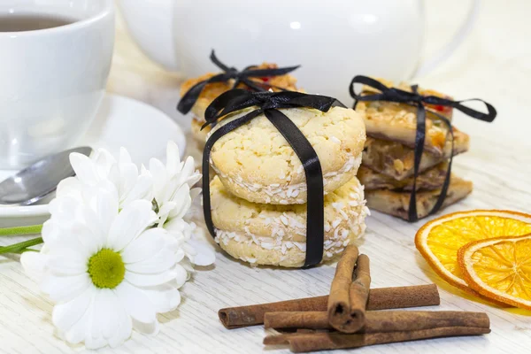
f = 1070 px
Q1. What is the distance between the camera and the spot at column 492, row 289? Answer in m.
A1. 0.405 m.

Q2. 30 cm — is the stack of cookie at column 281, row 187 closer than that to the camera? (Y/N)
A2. N.

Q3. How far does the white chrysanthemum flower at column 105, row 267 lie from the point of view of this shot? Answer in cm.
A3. 38.0 cm.

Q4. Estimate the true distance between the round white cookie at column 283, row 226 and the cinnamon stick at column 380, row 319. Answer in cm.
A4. 5.6 cm.

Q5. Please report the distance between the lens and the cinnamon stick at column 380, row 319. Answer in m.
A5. 0.385 m.

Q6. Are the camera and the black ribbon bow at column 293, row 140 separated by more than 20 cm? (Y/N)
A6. Y.

